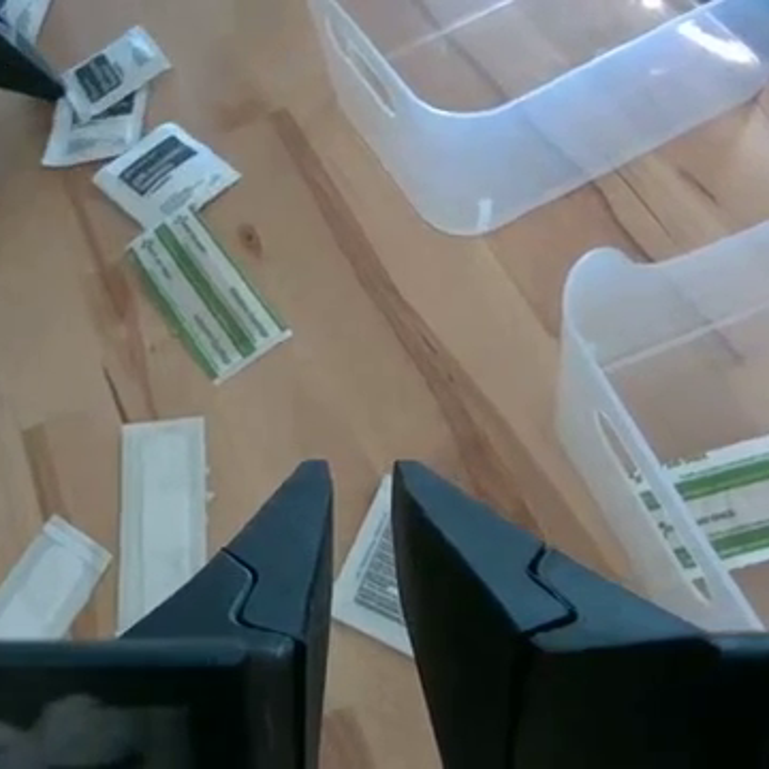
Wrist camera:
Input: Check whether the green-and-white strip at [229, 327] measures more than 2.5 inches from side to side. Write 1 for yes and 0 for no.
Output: 0
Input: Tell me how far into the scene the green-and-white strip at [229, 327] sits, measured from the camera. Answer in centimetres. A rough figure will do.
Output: 31 centimetres
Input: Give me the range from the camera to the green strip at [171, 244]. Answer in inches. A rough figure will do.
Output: 13 inches
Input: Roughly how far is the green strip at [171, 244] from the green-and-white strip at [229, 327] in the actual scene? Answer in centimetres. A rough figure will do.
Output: 6 centimetres
